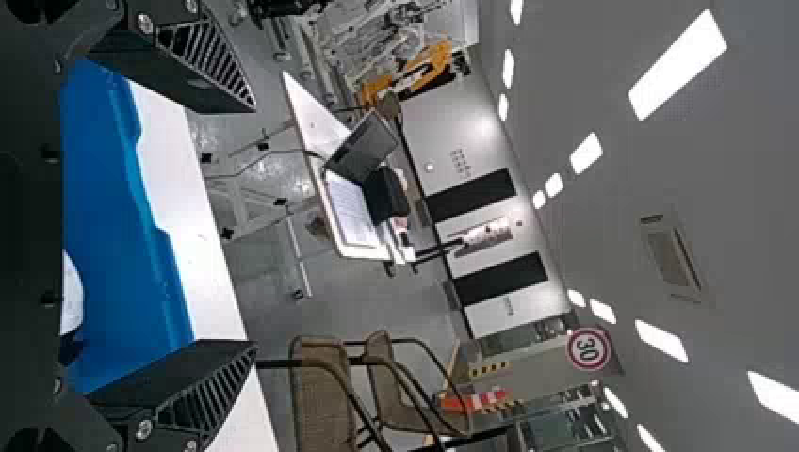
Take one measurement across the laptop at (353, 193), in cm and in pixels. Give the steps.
Real span ≈ 38.3 cm
Endpoints: (344, 241), (368, 114)
Apparent span = sqrt((368 - 344)^2 + (241 - 114)^2) = 129 px
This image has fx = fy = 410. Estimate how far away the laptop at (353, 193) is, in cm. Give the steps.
Distance from the camera = focal length * real span / apparent span = 410 * 38.3 / 129 = 121.7 cm
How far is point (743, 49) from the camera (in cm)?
223.9
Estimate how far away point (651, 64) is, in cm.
311.4
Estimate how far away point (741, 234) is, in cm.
279.6
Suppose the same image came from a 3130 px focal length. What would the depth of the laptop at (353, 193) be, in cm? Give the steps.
Distance from the camera = focal length * real span / apparent span = 3130 * 38.3 / 129 = 929.3 cm
